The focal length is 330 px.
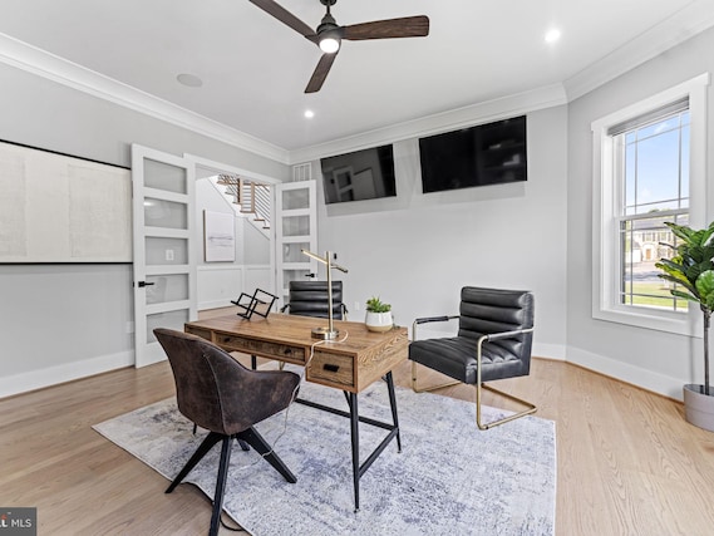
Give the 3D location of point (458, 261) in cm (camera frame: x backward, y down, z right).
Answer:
(-413, -8, 126)

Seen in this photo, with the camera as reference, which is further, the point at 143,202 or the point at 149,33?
the point at 143,202

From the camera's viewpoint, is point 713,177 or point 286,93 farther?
point 286,93

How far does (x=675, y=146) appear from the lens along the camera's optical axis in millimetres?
2736

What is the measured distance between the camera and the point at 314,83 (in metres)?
2.53

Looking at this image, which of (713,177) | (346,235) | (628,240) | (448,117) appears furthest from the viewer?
(346,235)

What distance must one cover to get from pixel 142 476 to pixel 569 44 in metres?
4.30

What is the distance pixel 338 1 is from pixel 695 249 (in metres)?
2.88

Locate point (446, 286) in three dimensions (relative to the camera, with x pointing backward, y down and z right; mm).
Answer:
(-4216, 238, 1126)

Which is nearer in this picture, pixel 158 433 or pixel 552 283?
pixel 158 433

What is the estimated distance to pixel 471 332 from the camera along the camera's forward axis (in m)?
2.83

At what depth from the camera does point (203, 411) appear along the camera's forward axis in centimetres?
143

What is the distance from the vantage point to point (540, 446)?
2003 mm

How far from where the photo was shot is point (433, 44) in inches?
108

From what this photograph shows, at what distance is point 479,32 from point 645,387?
3.21 metres

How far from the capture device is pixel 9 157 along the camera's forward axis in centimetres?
263

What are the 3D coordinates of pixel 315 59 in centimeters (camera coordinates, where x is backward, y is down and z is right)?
(-290, -183, -37)

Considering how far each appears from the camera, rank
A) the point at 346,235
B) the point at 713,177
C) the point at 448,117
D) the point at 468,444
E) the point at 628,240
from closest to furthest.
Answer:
the point at 468,444 → the point at 713,177 → the point at 628,240 → the point at 448,117 → the point at 346,235

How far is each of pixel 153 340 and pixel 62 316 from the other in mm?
826

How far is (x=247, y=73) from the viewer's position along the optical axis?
309cm

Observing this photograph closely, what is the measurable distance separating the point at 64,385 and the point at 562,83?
5585 millimetres

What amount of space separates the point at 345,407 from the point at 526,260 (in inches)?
102

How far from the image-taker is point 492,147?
3729 millimetres
